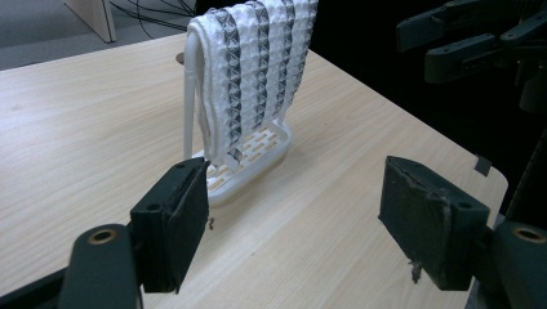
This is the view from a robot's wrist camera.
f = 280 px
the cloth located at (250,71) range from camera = 206 mm.
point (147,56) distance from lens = 464 mm.
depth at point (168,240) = 66 mm.
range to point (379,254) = 309 mm.
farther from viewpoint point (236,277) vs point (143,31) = Point (143,31).
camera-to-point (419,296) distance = 287 mm.
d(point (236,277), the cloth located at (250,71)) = 185 mm.
